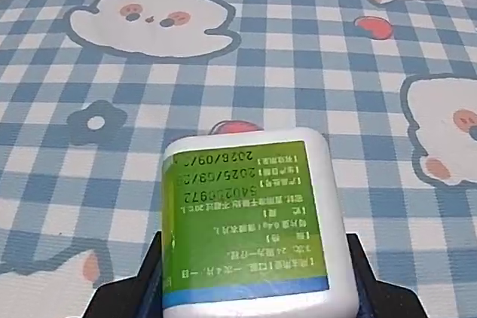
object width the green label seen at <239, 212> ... 3.2 cm
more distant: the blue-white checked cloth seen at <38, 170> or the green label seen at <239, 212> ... the blue-white checked cloth
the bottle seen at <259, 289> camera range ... 8.5 cm
